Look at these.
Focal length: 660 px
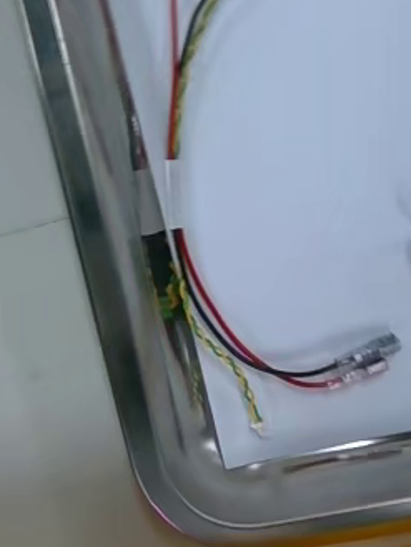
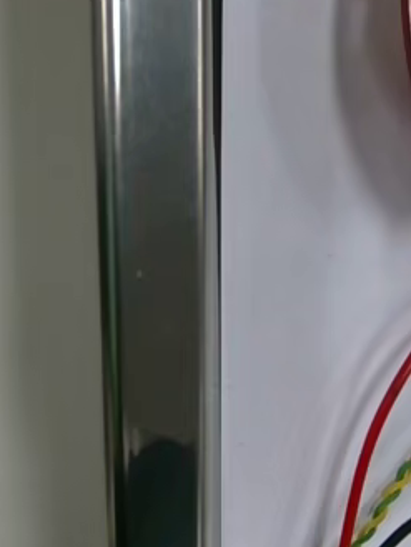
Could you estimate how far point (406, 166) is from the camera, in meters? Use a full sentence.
The picture puts point (406, 166) at a depth of 0.14 m.
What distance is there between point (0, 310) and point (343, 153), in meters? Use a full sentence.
Measured point to point, point (0, 310) and point (343, 153) are 0.07 m apart.
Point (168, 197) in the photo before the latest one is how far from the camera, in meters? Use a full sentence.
The z-distance from the camera to point (168, 197) in the photo before the latest one is 0.24 m.
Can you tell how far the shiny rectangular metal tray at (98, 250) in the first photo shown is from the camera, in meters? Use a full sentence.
From the lens, the shiny rectangular metal tray at (98, 250) in the first photo shown is about 0.21 m away.
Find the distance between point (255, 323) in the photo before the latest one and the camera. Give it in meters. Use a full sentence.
The camera sees point (255, 323) in the photo before the latest one at a depth of 0.24 m.
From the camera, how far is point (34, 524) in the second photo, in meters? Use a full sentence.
The distance from the camera to point (34, 524) in the second photo is 0.13 m.
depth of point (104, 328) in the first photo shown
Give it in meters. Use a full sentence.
The estimated depth of point (104, 328) in the first photo shown from the camera is 0.21 m.
